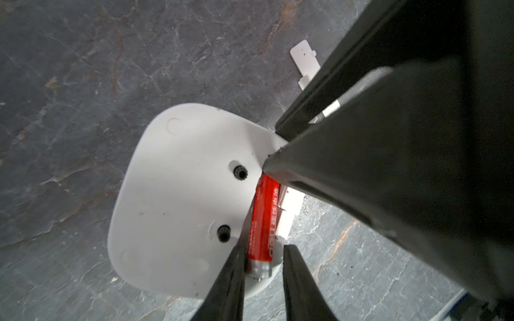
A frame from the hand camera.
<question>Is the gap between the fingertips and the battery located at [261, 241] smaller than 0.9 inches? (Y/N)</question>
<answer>Y</answer>
